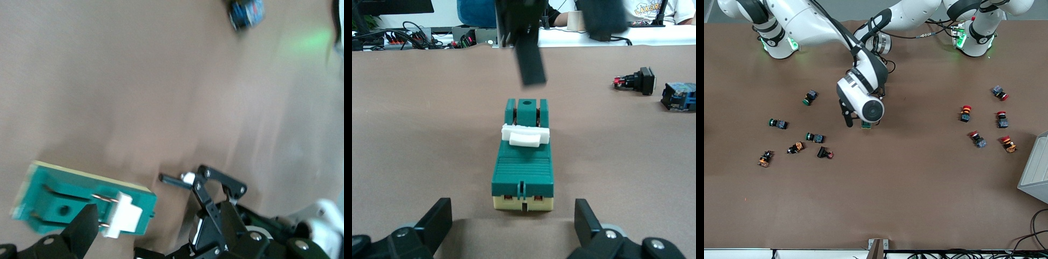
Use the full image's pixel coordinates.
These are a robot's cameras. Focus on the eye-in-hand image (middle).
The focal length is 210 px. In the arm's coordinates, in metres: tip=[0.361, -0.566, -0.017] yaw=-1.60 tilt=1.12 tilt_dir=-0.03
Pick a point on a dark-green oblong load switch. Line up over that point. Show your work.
Dark-green oblong load switch: at (522, 164)
Going straight down, the gripper lands at: (512, 210)
Offset right in the image ≈ 0.009 m
Offset up in the image ≈ 0.012 m
Image right, in the arm's axes = (cos(yaw), sin(yaw)) = (cos(-1.60), sin(-1.60)) = (-0.029, -1.000)
Image up, in the arm's axes = (-sin(yaw), cos(yaw)) = (1.000, -0.029)
Move = offset right × image right + offset up × image up = 0.009 × (-0.029, -1.000) + 0.012 × (1.000, -0.029) = (0.012, -0.009) m
Target = tip + move = (0.361, -0.566) + (0.012, -0.009) = (0.373, -0.575) m
Distance to move = √(0.012² + (-0.009)²) = 0.015 m
Lined up before the move (within 0.02 m)? 0.015 < 0.02, so yes
